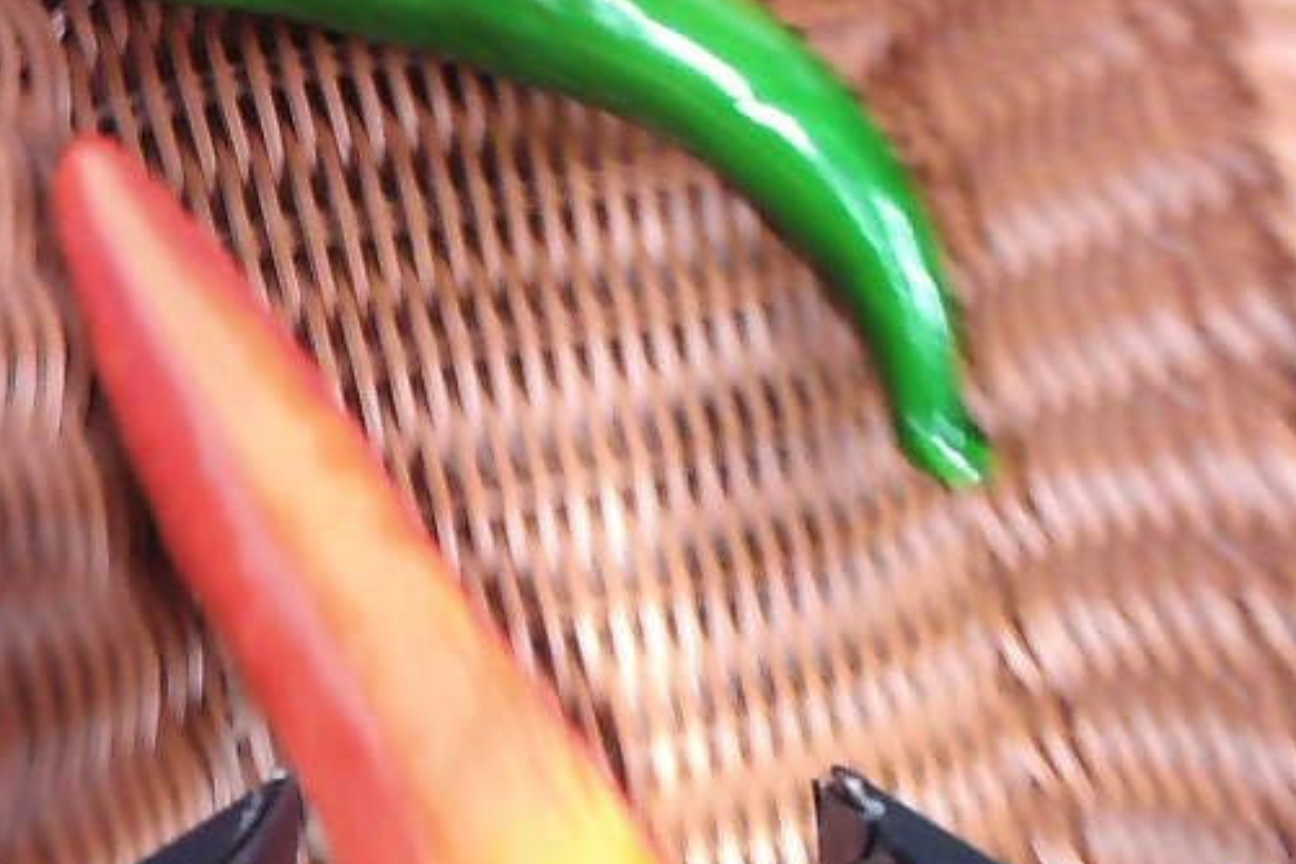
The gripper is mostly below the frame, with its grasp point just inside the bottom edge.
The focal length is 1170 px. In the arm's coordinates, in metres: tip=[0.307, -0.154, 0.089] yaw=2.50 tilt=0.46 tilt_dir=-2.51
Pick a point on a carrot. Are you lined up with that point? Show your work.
Carrot: pixel (366, 679)
Going straight down, the gripper lands at: (546, 827)
Gap right in the image: about -0.022 m
Gap up in the image: about 0.018 m
Image right, in the arm's axes = (cos(yaw), sin(yaw)) = (cos(2.50), sin(2.50)) = (-0.801, 0.598)
Image up, in the arm's axes = (-sin(yaw), cos(yaw)) = (-0.598, -0.801)
Move = gap right * image right + gap up * image up = -0.022 * (-0.801, 0.598) + 0.018 * (-0.598, -0.801) = (0.007, -0.028) m
New position = tip + move = (0.307, -0.154) + (0.007, -0.028) = (0.314, -0.182) m
Distance to move = sqrt(0.007^2 + (-0.028)^2) = 0.029 m
Lined up (within 0.02 m)? 0.029 >= 0.02, so no
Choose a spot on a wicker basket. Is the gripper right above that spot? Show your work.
Wicker basket: pixel (1165, 469)
Going straight down, the gripper lands at: (546, 827)
Gap right in the image: about 0.095 m
Gap up in the image: about 0.048 m
Image right, in the arm's axes = (cos(yaw), sin(yaw)) = (cos(2.50), sin(2.50)) = (-0.801, 0.598)
Image up, in the arm's axes = (-sin(yaw), cos(yaw)) = (-0.598, -0.801)
Move = gap right * image right + gap up * image up = 0.095 * (-0.801, 0.598) + 0.048 * (-0.598, -0.801) = (-0.105, 0.018) m
New position = tip + move = (0.307, -0.154) + (-0.105, 0.018) = (0.202, -0.136) m
Distance to move = sqrt((-0.105)^2 + 0.018^2) = 0.107 m
Lined up (within 0.02 m)? 0.107 >= 0.02, so no
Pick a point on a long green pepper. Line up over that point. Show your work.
Long green pepper: pixel (699, 84)
Going straight down, the gripper lands at: (546, 827)
Gap right in the image: about 0.028 m
Gap up in the image: about 0.107 m
Image right, in the arm's axes = (cos(yaw), sin(yaw)) = (cos(2.50), sin(2.50)) = (-0.801, 0.598)
Image up, in the arm's axes = (-sin(yaw), cos(yaw)) = (-0.598, -0.801)
Move = gap right * image right + gap up * image up = 0.028 * (-0.801, 0.598) + 0.107 * (-0.598, -0.801) = (-0.086, -0.069) m
New position = tip + move = (0.307, -0.154) + (-0.086, -0.069) = (0.221, -0.223) m
Distance to move = sqrt((-0.086)^2 + (-0.069)^2) = 0.110 m
Already lined up (within 0.02 m)? 0.110 >= 0.02, so no
